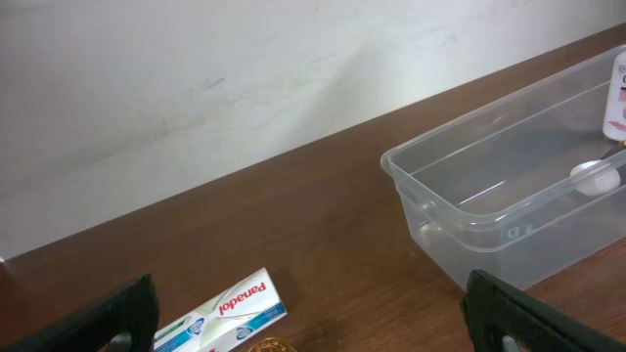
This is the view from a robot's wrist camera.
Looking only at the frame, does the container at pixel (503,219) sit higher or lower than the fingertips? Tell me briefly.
In the frame, the container at pixel (503,219) appears higher than the fingertips.
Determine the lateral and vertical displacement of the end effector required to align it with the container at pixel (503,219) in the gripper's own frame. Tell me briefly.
Move 11.9 cm right and 3.8 cm down.
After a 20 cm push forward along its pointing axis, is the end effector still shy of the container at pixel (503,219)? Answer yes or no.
no
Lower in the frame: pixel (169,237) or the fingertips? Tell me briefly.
The fingertips are lower in the frame.
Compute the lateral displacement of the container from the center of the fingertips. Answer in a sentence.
The side offset from the fingertips to the container works out to 11.9 cm right.
